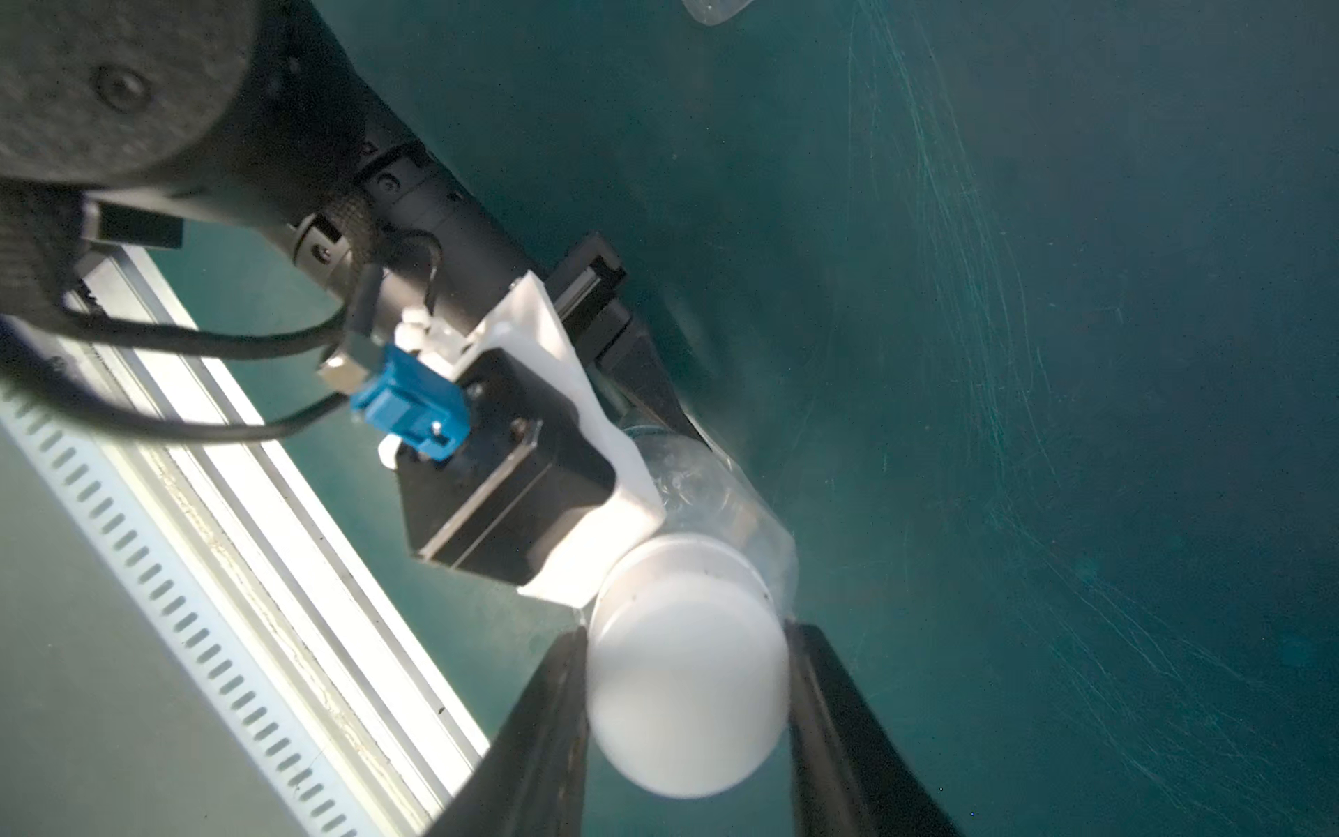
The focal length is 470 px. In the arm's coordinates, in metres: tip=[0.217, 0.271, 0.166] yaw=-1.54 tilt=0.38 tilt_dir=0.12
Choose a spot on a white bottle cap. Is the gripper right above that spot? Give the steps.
White bottle cap: at (690, 696)
Where the gripper would land: (673, 660)
Error right in the image ≈ 0.004 m
Error up in the image ≈ 0.000 m
Image right, in the arm's axes = (cos(yaw), sin(yaw)) = (cos(-1.54), sin(-1.54)) = (0.031, -1.000)
Image up, in the arm's axes = (-sin(yaw), cos(yaw)) = (1.000, 0.031)
Move = error right × image right + error up × image up = 0.004 × (0.031, -1.000) + 0.000 × (1.000, 0.031) = (0.000, -0.004) m
Goal = tip + move = (0.217, 0.271) + (0.000, -0.004) = (0.217, 0.267) m
Distance to move = √(0.000² + (-0.004)²) = 0.004 m
Lined up (within 0.02 m)? 0.004 < 0.02, so yes
